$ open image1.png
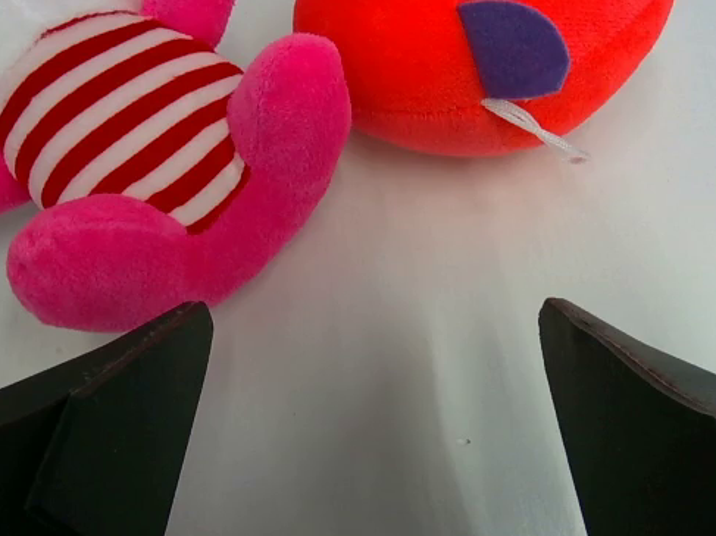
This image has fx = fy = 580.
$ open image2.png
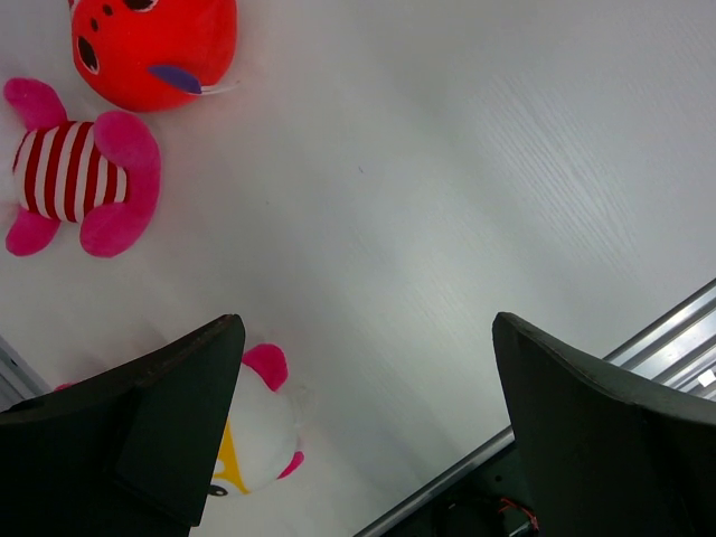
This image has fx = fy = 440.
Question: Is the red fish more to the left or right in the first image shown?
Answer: Right

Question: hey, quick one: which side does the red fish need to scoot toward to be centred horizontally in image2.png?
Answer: Right

